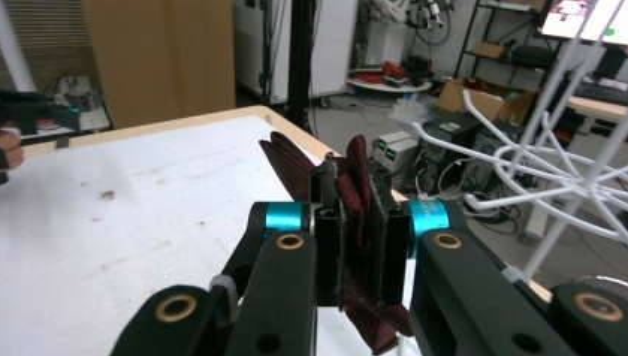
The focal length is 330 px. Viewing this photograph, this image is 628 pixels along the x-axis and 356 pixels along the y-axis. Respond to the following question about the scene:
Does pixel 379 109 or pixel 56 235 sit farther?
pixel 379 109

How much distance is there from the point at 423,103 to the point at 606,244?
69.85 inches

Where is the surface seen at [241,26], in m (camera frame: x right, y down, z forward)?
(-0.533, -1.116, 2.377)

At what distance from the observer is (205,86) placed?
6.834ft

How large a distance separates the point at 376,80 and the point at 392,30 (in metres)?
0.486

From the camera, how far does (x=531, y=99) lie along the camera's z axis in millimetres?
2300

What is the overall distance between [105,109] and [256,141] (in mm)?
1891

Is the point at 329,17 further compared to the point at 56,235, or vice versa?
the point at 329,17

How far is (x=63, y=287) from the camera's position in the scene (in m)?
0.340

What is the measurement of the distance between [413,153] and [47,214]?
1.705 metres

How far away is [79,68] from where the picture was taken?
2.085 meters

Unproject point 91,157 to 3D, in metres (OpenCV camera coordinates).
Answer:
(-0.384, -0.035, 0.558)

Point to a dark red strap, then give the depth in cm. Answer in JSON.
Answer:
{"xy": [361, 216], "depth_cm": 9.2}

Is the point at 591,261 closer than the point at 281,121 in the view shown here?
No

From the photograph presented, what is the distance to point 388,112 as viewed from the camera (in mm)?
2738

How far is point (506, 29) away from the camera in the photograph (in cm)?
286.1

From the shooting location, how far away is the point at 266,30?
1.586 meters

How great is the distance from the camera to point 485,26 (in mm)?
2984
